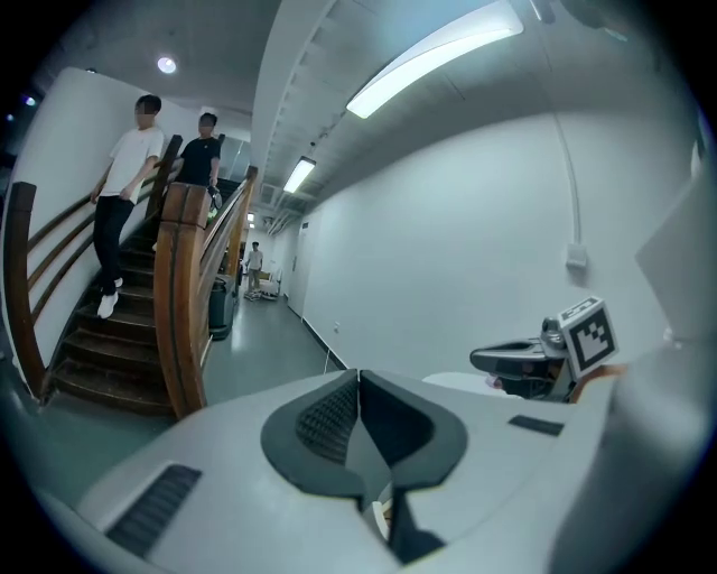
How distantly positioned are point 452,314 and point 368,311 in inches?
29.29

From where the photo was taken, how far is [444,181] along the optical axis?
37.99 inches

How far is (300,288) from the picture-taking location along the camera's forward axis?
3.050 metres

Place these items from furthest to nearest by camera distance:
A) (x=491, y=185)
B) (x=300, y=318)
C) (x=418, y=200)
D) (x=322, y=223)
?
(x=300, y=318) → (x=322, y=223) → (x=418, y=200) → (x=491, y=185)

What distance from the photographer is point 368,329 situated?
1439mm

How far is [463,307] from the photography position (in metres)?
0.821

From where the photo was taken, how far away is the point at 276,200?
11.153 ft

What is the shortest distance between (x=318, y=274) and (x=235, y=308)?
1.756m

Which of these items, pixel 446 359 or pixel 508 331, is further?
pixel 446 359

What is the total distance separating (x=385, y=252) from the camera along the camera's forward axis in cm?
136.5

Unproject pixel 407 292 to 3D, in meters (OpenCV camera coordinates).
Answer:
(0.338, 0.042, 1.146)

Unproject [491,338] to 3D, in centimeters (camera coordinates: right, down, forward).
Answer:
(64.2, 25.2, 67.9)

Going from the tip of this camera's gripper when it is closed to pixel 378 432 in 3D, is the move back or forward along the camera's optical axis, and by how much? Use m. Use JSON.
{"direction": "back", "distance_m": 0.027}

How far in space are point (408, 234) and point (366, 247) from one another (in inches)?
18.98

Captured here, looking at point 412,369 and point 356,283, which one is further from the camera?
point 356,283

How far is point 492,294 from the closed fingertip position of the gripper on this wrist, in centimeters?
87.8

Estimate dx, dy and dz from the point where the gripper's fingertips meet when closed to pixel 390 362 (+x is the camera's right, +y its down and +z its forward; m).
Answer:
(0.231, 0.519, 1.078)

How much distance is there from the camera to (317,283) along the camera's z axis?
2.450 m

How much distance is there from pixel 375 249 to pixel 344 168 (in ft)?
5.518

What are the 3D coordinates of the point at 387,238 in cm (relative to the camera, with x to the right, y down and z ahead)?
(23.9, -39.9, 137.3)

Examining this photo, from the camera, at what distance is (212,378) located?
3.442ft

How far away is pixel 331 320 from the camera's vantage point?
1.994 metres

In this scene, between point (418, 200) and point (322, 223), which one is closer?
point (418, 200)

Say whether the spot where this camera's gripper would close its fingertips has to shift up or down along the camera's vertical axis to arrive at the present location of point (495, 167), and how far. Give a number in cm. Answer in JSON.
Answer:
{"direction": "up", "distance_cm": 72.0}

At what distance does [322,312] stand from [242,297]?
7.939ft

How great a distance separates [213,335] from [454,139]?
286.4 centimetres

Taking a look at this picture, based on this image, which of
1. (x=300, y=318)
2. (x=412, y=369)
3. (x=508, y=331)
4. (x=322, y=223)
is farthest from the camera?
(x=300, y=318)
